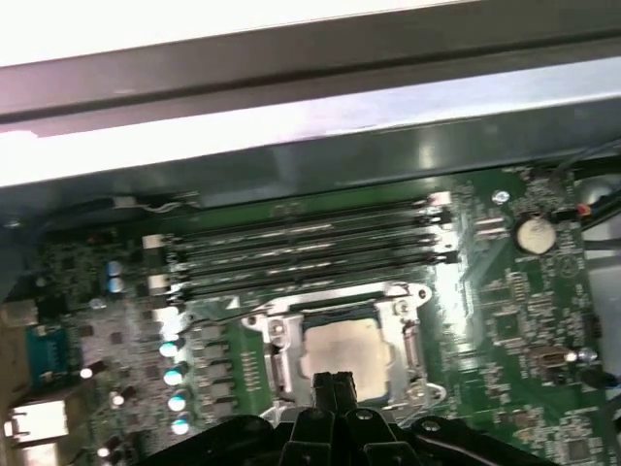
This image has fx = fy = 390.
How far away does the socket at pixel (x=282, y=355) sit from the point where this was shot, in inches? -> roughly 8.1 in
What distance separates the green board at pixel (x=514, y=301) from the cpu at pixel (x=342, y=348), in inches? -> roughly 4.0 in
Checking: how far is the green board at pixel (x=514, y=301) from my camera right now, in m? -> roughly 0.215 m
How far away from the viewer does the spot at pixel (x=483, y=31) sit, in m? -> roughly 0.062 m
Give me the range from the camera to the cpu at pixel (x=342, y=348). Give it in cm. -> roughly 20.5 cm
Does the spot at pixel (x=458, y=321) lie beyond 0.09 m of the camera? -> yes
